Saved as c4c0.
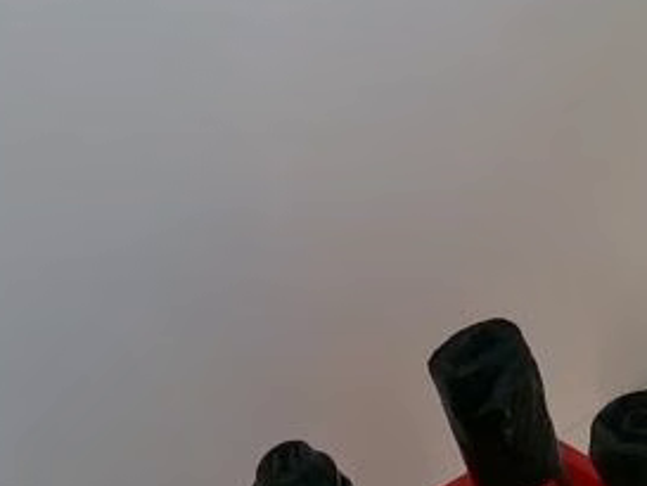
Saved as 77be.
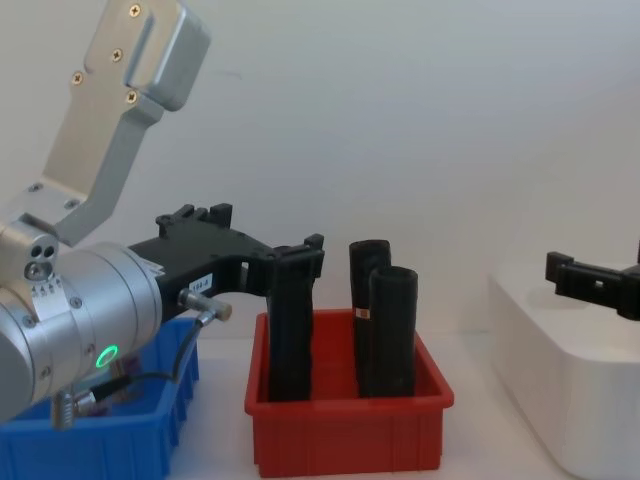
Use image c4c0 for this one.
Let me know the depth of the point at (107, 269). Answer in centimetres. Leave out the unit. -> 49.7
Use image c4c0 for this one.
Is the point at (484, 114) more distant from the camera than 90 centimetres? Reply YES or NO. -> NO
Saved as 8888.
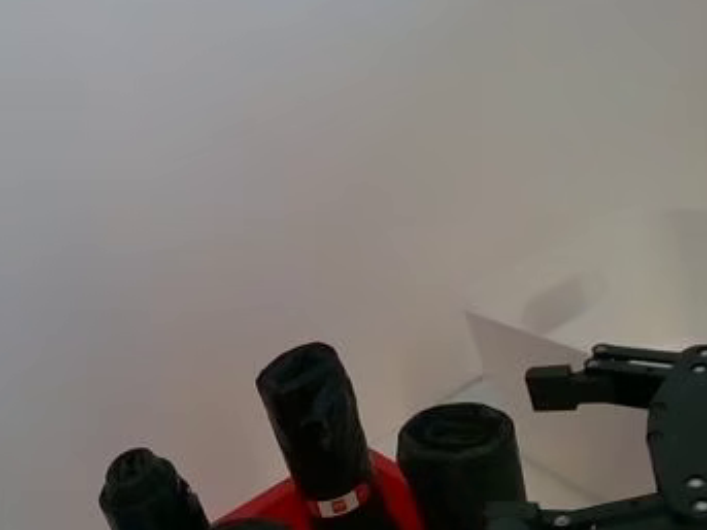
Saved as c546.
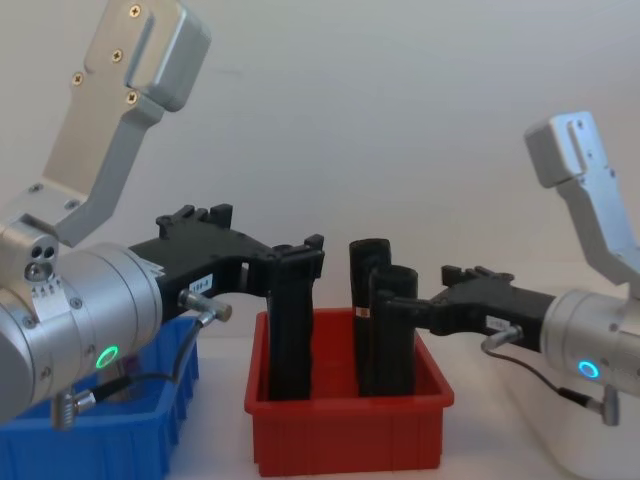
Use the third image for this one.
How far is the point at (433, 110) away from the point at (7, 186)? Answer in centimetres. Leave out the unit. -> 31.5
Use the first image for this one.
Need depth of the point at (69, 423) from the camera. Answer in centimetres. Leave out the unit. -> 50.3
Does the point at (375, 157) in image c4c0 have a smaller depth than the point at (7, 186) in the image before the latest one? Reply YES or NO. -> NO
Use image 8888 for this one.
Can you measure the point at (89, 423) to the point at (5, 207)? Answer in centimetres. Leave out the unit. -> 14.7
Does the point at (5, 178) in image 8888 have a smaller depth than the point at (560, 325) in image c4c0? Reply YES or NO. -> YES
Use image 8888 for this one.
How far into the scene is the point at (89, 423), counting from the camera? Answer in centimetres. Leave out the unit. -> 50.6
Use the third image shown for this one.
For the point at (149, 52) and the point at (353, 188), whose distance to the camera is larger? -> point at (353, 188)
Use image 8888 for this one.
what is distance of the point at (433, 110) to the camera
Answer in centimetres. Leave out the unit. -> 62.1
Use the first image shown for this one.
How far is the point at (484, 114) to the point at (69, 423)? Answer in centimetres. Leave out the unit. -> 28.8
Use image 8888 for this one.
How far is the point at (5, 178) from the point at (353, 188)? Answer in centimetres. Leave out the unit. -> 24.1
